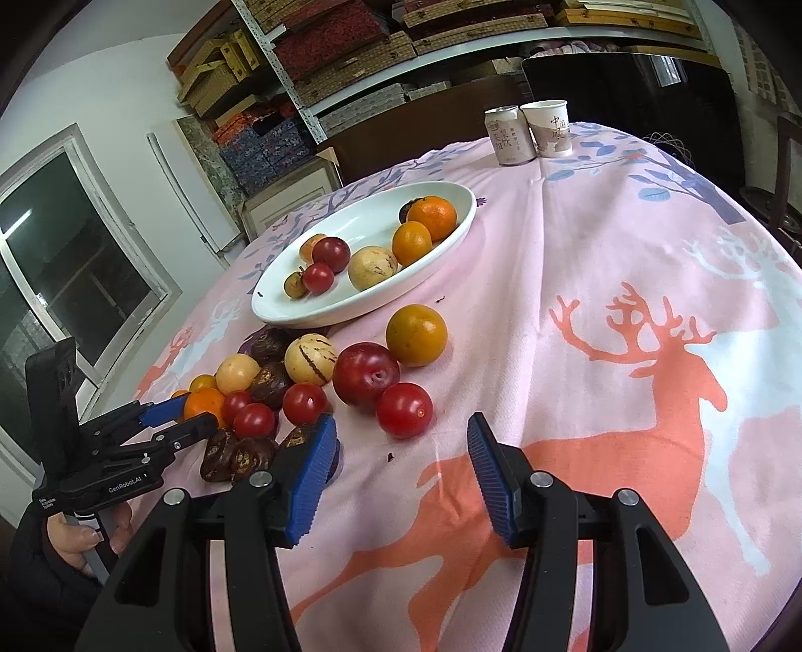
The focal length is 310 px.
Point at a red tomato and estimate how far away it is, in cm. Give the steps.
Location: (405, 411)
Edge pixels: (389, 434), (420, 387)
Span in pixels = √((420 - 389)² + (434 - 387)²) = 56 px
Real span ≈ 2.9 cm
Distance from the camera = focal length · real span / span in pixels = 310 · 2.9 / 56 = 16.1 cm
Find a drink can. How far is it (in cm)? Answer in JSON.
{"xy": [508, 128], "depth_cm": 34.9}
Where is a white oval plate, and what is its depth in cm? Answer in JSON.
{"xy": [366, 222], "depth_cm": 39.0}
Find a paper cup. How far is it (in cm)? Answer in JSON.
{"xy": [547, 116], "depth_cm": 31.0}
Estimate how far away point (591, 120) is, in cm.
73.2
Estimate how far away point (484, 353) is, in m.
0.174
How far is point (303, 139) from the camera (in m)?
1.211
